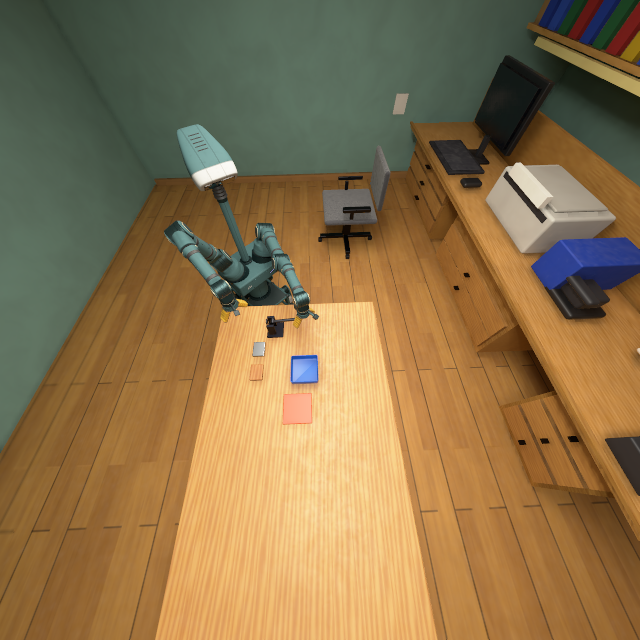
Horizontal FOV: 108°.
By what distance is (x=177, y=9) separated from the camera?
7.422ft

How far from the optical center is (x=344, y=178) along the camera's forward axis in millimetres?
2581

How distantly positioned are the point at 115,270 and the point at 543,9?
5188mm

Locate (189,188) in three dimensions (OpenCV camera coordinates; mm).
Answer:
(-2048, -2064, 3607)

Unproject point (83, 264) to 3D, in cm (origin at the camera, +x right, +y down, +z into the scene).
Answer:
(-255.7, -60.0, 248.5)

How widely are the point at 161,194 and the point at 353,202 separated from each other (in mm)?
3037

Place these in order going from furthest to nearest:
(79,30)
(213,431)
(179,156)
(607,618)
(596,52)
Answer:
1. (179,156)
2. (79,30)
3. (596,52)
4. (607,618)
5. (213,431)

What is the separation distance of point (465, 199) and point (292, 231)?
195.8 cm

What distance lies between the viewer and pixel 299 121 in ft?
10.03

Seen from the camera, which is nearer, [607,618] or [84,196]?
[607,618]

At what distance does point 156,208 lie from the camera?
132.01 inches

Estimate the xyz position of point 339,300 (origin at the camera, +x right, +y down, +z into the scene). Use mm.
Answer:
(212, -212, 2493)

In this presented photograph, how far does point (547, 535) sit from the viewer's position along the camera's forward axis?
151.7 cm

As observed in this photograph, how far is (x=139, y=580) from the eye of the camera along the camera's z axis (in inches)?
56.23

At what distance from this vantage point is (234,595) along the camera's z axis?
0.86 metres

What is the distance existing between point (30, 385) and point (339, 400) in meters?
2.72

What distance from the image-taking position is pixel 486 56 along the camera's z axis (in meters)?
2.62

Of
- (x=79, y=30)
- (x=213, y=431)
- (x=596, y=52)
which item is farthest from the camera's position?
(x=79, y=30)

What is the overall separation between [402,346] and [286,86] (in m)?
3.33

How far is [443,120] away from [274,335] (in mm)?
3812

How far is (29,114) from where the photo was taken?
2.06 metres

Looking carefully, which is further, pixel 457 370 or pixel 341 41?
pixel 341 41

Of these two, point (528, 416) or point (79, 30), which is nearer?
point (528, 416)
